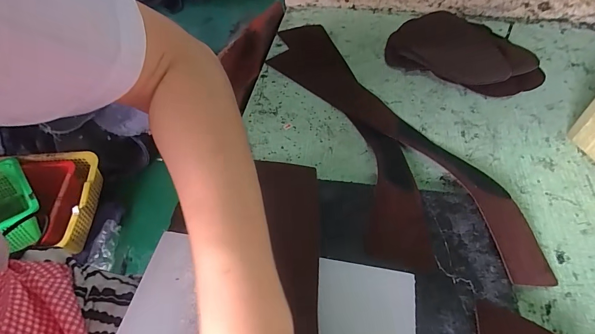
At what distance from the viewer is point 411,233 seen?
28.6 centimetres

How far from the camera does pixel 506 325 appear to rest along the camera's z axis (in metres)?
0.239

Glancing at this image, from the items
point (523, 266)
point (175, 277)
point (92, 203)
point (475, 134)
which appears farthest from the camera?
point (92, 203)

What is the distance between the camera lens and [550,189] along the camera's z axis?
0.339m

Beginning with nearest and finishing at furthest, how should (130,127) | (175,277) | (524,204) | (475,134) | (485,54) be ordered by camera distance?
(175,277)
(524,204)
(475,134)
(485,54)
(130,127)

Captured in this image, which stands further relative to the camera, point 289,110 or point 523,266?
point 289,110

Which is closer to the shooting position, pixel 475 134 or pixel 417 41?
pixel 475 134

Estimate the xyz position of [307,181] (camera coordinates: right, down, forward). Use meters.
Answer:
(0.010, 0.015, 0.331)

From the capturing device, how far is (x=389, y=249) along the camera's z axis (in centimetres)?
28.0

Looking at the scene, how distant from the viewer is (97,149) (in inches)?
48.14

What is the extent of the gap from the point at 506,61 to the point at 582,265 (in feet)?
0.869

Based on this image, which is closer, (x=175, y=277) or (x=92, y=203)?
(x=175, y=277)

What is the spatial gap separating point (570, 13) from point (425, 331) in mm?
553

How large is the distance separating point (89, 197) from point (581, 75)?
4.222ft

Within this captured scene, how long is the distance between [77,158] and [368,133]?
1.134 m

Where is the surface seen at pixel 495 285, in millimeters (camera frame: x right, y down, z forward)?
(157, 94, 261)

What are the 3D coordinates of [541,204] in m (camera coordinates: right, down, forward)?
(0.245, 0.037, 0.330)

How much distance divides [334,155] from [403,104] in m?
0.124

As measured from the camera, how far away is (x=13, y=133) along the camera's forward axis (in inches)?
43.00

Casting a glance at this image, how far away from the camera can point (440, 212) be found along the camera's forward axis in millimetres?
300

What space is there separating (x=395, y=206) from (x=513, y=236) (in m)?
0.102

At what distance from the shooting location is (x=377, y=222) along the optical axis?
0.966 ft

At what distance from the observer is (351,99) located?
423 mm
